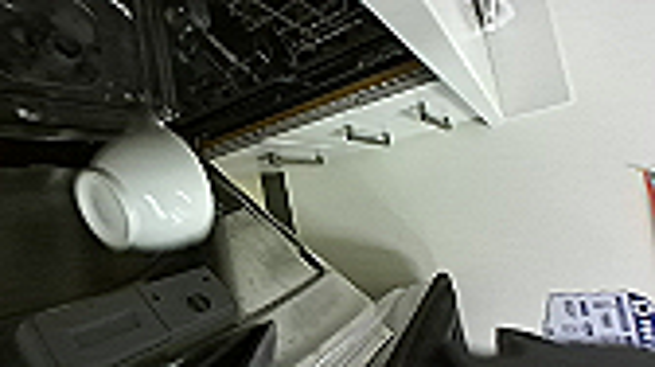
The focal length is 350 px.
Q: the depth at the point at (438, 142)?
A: Somewhere near 112.4 centimeters.
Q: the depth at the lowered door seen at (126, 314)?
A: Somewhere near 37.3 centimeters.
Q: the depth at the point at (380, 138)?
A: Somewhere near 104.5 centimeters.
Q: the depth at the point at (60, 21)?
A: Somewhere near 76.8 centimeters.
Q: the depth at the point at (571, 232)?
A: Somewhere near 94.3 centimeters.
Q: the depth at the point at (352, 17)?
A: Somewhere near 59.5 centimeters.
